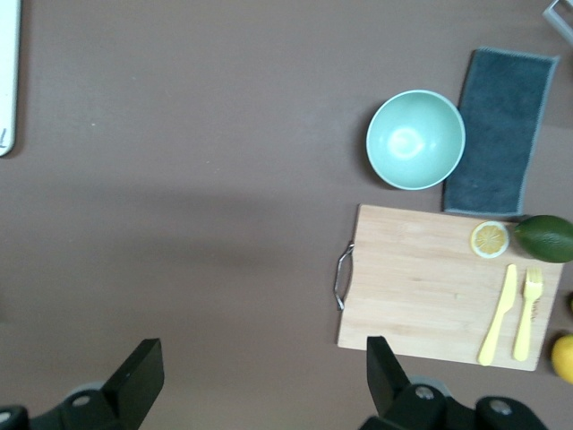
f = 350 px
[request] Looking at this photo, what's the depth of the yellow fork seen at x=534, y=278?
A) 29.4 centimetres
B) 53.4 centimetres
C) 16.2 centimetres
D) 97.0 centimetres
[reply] B
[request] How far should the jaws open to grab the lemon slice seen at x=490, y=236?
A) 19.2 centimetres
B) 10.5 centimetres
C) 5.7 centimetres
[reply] C
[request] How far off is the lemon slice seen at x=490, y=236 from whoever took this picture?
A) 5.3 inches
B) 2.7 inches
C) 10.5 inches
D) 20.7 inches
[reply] D
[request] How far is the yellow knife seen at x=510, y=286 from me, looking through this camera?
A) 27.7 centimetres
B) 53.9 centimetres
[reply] B
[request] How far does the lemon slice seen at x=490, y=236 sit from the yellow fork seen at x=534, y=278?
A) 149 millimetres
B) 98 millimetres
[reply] B
